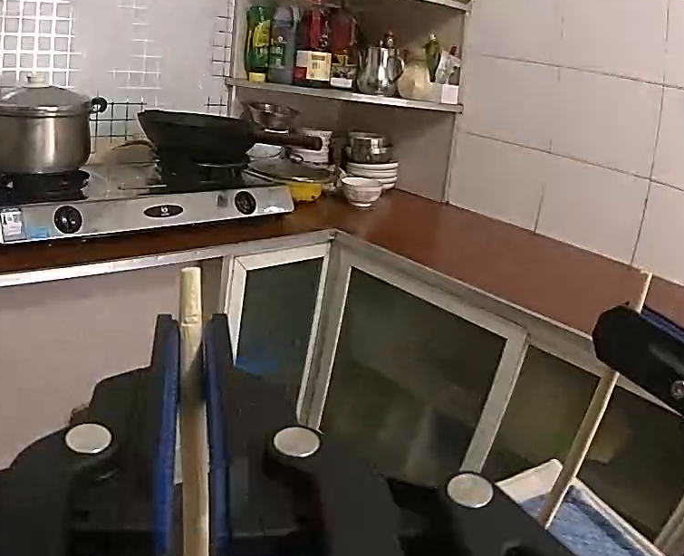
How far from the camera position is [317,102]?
6.309 ft

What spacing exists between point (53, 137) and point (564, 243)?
1.36 meters

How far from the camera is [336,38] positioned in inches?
65.46

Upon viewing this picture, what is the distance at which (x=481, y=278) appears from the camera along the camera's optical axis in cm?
118.4

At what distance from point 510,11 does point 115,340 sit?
4.642 ft

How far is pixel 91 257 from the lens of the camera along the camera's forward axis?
0.94 metres

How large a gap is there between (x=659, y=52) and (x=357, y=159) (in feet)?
3.36

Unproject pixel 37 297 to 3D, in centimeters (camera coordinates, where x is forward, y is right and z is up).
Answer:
(92.1, -55.2, -4.8)

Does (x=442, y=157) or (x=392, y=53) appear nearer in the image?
(x=392, y=53)

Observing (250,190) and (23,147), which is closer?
(23,147)

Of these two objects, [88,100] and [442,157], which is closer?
[88,100]

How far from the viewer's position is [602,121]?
4.571 feet

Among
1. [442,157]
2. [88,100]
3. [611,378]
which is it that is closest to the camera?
[611,378]

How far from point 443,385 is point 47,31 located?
1.31 metres

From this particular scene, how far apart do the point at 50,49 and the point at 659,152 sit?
164.1 centimetres

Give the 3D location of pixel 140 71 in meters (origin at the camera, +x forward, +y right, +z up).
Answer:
(1.441, -0.559, 0.587)

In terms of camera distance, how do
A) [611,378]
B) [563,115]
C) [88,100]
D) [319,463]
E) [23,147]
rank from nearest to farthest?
[319,463]
[611,378]
[23,147]
[88,100]
[563,115]

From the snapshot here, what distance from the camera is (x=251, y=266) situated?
122.8cm

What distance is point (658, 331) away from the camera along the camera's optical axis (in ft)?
0.48

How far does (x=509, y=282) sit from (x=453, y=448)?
1.282ft

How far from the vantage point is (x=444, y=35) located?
1649 mm

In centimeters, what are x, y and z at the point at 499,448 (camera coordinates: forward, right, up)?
(115.8, 35.9, -37.3)

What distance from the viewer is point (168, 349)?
4.06 inches
